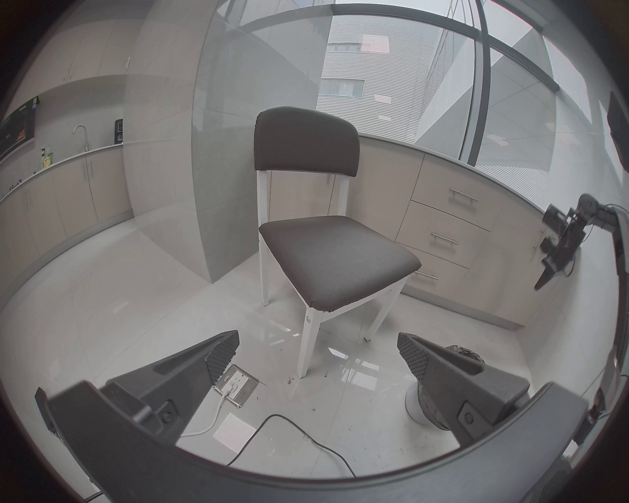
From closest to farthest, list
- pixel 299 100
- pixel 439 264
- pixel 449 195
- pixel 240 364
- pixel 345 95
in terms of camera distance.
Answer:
pixel 240 364 → pixel 449 195 → pixel 439 264 → pixel 299 100 → pixel 345 95

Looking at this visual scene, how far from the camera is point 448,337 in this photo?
0.72 metres

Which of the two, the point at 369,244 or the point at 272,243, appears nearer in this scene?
the point at 272,243

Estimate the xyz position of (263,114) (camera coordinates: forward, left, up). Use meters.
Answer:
(0.371, 0.139, 0.372)

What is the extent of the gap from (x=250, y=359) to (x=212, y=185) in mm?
710

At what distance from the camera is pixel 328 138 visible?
494mm

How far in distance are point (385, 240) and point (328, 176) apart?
1.558ft

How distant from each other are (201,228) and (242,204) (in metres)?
0.27

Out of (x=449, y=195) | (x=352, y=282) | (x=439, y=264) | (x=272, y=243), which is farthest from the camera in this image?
(x=439, y=264)

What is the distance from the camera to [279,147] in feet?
1.41

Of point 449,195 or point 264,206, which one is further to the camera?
point 449,195

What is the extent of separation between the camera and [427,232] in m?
0.73

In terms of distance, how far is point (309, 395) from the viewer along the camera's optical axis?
472mm

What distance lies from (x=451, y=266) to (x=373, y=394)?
0.72 metres

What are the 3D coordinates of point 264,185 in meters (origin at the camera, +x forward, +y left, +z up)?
(0.494, 0.156, 0.205)

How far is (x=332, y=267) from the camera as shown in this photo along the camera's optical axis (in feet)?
1.18

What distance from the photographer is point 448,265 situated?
2.475 ft

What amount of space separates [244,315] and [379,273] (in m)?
0.62

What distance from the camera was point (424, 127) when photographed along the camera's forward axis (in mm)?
913

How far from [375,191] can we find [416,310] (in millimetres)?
717

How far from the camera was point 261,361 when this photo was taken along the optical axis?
548 mm

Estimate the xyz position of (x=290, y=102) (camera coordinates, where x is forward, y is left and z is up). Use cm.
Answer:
(82.8, 14.8, 91.8)

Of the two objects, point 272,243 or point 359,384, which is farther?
point 359,384
